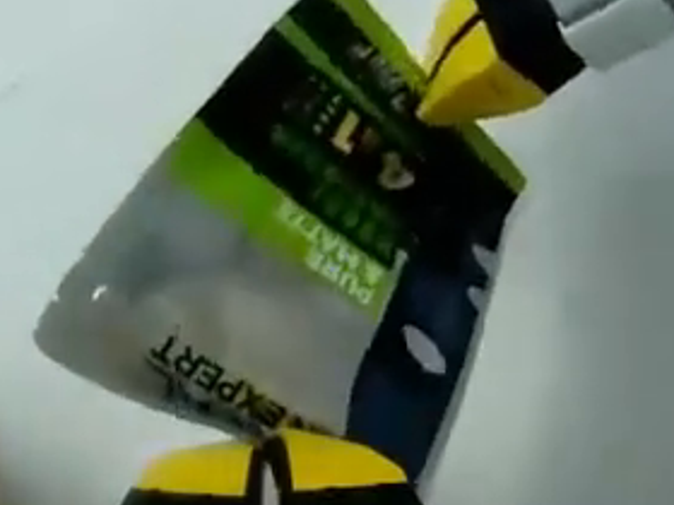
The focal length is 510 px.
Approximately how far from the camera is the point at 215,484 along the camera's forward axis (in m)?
0.087

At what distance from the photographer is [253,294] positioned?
131 mm

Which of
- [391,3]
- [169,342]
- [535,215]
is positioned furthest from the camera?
[391,3]

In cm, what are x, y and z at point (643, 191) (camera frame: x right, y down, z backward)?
(14.6, -2.5, -20.7)

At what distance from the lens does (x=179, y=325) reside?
0.386ft

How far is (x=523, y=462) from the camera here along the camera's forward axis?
0.519ft

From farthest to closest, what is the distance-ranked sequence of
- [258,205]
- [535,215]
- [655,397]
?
1. [535,215]
2. [655,397]
3. [258,205]

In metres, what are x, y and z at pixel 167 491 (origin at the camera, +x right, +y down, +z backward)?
(-0.029, 0.043, -0.080)

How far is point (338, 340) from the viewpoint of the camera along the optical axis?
14.5 cm

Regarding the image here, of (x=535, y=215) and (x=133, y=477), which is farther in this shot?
(x=535, y=215)

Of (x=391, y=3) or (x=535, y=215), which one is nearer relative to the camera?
(x=535, y=215)

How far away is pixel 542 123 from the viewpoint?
233 millimetres

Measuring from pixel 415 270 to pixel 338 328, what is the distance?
0.037m

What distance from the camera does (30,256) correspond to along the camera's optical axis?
22.1 centimetres

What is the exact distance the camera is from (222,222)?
130 mm

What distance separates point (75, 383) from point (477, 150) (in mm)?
188

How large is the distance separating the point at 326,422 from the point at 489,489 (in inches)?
2.65

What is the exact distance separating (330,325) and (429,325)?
0.132ft

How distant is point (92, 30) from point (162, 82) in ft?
0.370

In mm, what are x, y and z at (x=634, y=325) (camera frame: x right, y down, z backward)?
(119, 31, -177)

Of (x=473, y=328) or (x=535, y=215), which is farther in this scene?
(x=535, y=215)

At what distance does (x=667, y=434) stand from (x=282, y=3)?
1.059 ft

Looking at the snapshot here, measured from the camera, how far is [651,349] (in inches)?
6.73
